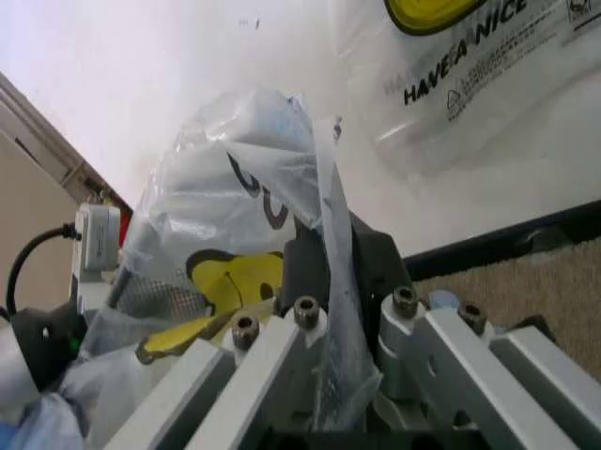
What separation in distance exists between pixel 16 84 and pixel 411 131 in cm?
79.1

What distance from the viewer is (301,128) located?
0.134 m

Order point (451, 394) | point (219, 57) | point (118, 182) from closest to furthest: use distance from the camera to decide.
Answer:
point (451, 394) < point (219, 57) < point (118, 182)

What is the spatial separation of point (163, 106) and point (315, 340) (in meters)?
0.561

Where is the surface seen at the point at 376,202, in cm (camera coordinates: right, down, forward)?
(13.4, -3.4, 52.4)

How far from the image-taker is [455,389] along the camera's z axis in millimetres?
67

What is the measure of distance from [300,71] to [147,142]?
36.0cm

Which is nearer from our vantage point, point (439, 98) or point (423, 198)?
point (439, 98)

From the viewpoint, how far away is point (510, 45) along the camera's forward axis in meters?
0.331

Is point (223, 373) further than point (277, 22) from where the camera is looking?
No

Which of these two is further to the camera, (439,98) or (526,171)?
(526,171)

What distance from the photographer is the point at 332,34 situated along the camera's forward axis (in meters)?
0.390

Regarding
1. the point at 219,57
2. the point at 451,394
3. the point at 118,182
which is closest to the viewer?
the point at 451,394

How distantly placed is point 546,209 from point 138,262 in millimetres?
523

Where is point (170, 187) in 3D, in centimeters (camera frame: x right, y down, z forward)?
(-7.2, -1.7, 17.1)

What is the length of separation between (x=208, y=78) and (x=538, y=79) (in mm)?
444

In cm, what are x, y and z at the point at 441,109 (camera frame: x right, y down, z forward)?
(17.2, -10.7, 36.3)

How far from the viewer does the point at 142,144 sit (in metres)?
0.624

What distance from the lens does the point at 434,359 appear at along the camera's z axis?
0.248ft

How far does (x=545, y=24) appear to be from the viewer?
12.45 inches

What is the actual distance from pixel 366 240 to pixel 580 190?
0.464 metres

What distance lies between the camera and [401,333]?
0.277 ft

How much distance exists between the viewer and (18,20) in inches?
21.19
